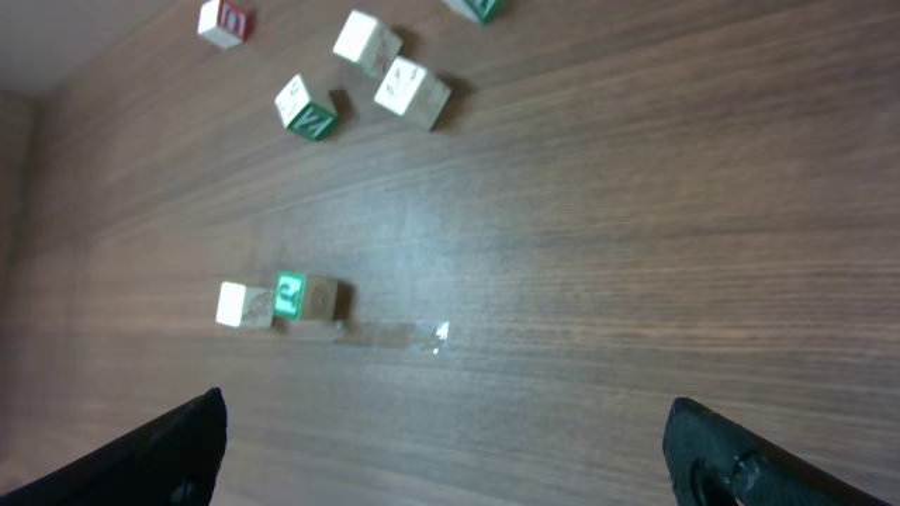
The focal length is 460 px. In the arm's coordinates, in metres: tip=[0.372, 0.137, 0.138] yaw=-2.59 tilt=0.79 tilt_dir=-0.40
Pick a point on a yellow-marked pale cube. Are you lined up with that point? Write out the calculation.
Yellow-marked pale cube: at (245, 301)
Spot straight below the gripper: (602, 372)
Gap right in the picture ≈ -0.246 m
Gap up in the picture ≈ 0.041 m
Picture right, in the arm's axes = (cos(yaw), sin(yaw)) = (cos(-2.59), sin(-2.59)) = (-0.852, -0.524)
Picture up, in the arm's axes = (-sin(yaw), cos(yaw)) = (0.524, -0.852)
Move = gap right * picture right + gap up * picture up = -0.246 * (-0.852, -0.524) + 0.041 * (0.524, -0.852) = (0.231, 0.094) m
Target = tip + move = (0.372, 0.137) + (0.231, 0.094) = (0.603, 0.231) m
Length of the move = sqrt(0.231^2 + 0.094^2) = 0.249 m
Lined up (within 0.02 m)? 0.249 >= 0.02, so no
